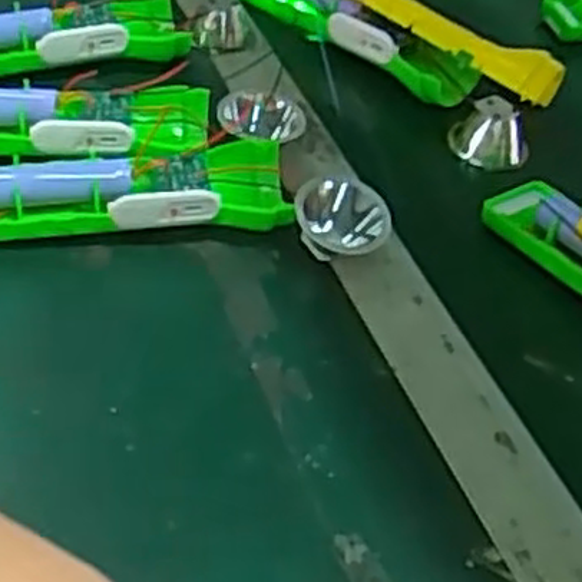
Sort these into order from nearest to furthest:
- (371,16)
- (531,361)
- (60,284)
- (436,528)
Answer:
(436,528), (60,284), (531,361), (371,16)

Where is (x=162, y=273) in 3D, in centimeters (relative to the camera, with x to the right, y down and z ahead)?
(-5.9, -0.8, 45.9)

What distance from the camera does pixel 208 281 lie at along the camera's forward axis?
453 millimetres

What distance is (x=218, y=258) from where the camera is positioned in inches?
18.47

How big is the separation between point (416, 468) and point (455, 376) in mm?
55

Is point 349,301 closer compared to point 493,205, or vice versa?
point 349,301

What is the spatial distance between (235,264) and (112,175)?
0.07m

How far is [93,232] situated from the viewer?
45.2cm

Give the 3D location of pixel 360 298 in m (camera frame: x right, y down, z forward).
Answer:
(0.032, 0.004, 0.469)

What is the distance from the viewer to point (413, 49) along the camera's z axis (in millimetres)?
604

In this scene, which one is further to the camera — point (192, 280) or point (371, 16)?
point (371, 16)

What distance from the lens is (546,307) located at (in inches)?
19.71

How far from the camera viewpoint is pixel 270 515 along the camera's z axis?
0.38 m

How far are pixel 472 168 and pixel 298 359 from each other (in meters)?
0.19

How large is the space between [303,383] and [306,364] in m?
0.01

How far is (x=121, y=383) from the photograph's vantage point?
16.00 inches

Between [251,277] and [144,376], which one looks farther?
[251,277]

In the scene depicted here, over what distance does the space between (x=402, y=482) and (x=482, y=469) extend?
3.3cm

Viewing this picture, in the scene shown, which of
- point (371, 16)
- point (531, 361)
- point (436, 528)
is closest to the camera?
point (436, 528)

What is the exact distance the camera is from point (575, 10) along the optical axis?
0.67 metres

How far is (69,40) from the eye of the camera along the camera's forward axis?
0.53 metres

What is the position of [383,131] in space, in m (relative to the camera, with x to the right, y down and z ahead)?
(0.055, -0.096, 0.606)

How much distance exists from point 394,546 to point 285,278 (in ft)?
0.46
